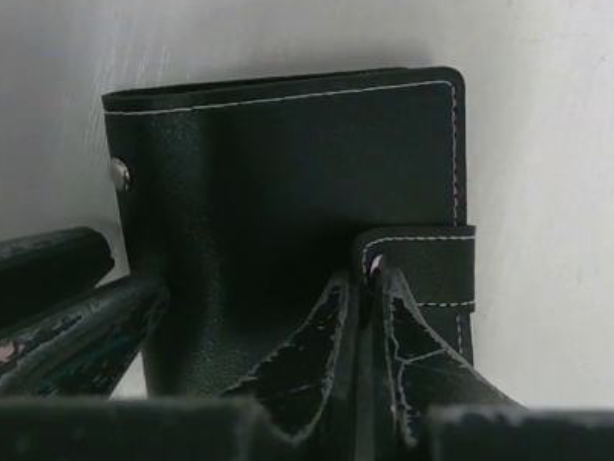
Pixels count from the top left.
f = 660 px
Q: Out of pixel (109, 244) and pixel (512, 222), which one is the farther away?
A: The farther one is pixel (512, 222).
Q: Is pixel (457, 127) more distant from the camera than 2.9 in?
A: yes
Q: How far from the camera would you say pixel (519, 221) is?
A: Roughly 6.7 in from the viewpoint.
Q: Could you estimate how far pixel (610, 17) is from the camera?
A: Depth: 6.3 in.
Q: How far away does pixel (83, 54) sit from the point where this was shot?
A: Its depth is about 5.0 in.
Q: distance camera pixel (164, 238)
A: That's 5.2 in.
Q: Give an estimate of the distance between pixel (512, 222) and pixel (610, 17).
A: approx 2.3 in
